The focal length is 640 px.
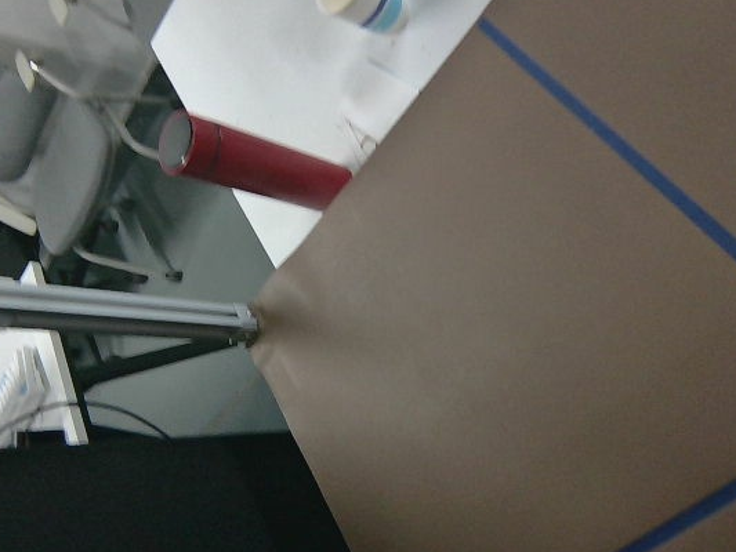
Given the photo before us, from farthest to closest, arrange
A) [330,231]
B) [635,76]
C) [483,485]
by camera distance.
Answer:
[330,231]
[483,485]
[635,76]

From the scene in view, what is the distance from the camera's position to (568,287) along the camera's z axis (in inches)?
18.07

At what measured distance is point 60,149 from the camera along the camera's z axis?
6.801ft

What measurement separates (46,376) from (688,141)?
3.328ft

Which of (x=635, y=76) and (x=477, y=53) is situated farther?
(x=477, y=53)

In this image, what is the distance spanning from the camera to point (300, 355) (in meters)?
0.629

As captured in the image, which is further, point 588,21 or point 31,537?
point 588,21

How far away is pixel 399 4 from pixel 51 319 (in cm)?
49.2

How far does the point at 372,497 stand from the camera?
0.548 meters

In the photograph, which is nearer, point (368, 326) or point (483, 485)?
point (483, 485)

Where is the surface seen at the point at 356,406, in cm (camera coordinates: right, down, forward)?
(-1.0, 11.7, 57.4)

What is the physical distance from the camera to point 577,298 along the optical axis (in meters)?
0.453

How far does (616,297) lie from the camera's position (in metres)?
0.436

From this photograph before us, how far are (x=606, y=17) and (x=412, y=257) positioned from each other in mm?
232

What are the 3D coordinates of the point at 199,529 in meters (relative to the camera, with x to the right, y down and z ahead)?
(-0.136, 0.205, 0.510)

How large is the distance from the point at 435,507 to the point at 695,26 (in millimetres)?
389

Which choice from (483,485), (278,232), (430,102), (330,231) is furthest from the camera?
(278,232)

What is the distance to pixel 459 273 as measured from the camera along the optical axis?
1.710 ft

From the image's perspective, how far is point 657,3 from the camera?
0.445 m

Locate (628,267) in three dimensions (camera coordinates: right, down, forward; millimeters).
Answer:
(174, -6, 433)

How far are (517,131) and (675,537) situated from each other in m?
0.303

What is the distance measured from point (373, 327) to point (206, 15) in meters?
0.709

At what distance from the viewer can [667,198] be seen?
1.389ft
